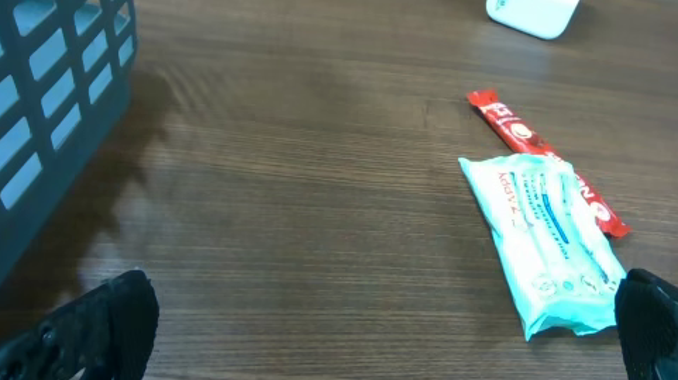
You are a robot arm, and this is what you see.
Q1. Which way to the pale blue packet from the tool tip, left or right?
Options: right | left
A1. right

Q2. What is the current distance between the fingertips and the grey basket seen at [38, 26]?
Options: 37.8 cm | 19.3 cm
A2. 19.3 cm

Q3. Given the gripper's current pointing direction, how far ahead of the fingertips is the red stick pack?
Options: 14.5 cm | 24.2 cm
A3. 24.2 cm

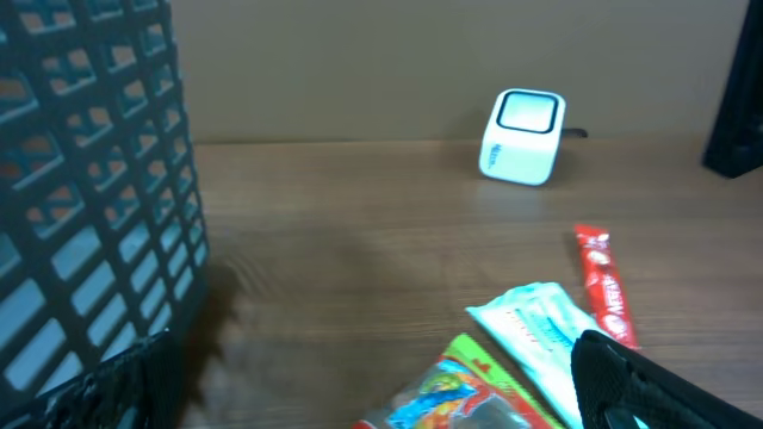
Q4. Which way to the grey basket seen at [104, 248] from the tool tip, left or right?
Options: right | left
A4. left

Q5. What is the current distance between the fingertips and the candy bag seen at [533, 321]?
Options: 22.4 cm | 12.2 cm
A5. 22.4 cm

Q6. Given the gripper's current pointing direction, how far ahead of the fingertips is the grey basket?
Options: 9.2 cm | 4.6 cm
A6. 9.2 cm

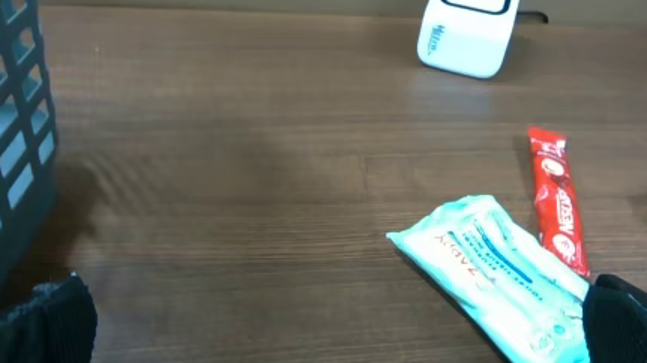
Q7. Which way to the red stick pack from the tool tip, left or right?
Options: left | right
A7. right

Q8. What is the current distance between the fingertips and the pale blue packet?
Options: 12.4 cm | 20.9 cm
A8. 20.9 cm

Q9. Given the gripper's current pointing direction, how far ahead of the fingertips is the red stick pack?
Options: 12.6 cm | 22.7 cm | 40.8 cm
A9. 22.7 cm

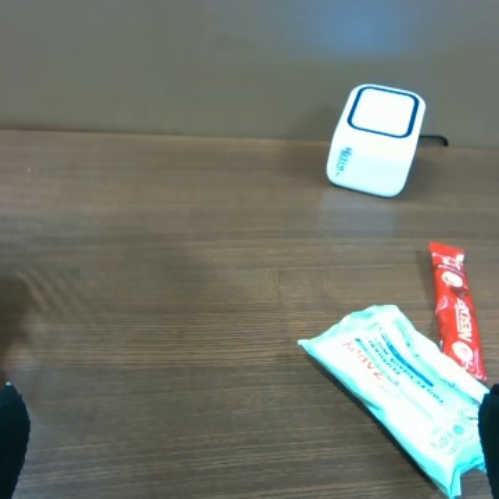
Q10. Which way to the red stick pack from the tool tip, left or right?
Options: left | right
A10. right

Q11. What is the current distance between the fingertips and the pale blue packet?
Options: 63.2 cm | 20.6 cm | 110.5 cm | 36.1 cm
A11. 20.6 cm

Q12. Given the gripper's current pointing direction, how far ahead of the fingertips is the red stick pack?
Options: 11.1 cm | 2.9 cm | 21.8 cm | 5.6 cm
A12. 21.8 cm

